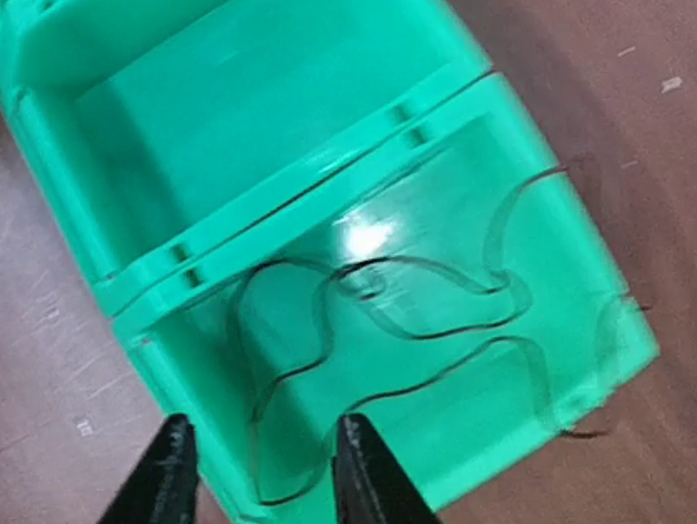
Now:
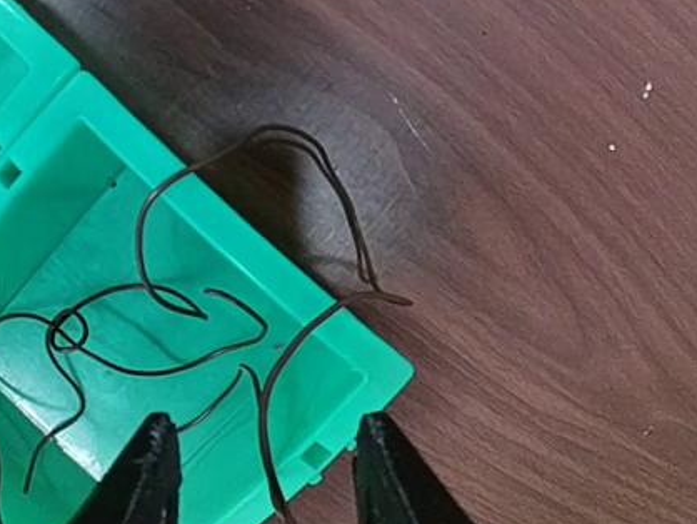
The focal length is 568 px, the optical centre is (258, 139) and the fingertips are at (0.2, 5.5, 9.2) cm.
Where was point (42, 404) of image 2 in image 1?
[284, 346]
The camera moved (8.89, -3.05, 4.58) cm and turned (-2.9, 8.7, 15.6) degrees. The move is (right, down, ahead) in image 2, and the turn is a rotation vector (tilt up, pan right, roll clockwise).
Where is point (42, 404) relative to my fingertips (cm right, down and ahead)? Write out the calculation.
In image 1: (284, 346)
Lens distortion: too large to triangulate
Depth by eye ≈ 20.9 cm
Right of the camera ≈ -9.1 cm
Down from the camera ≈ 11.1 cm
From the fingertips = (right, down, depth) − fingertips = (-9.1, 11.1, 20.9) − (0.2, 5.5, 9.2) = (-9.3, 5.6, 11.7) cm
If I closed now, would that point be between the fingertips? no
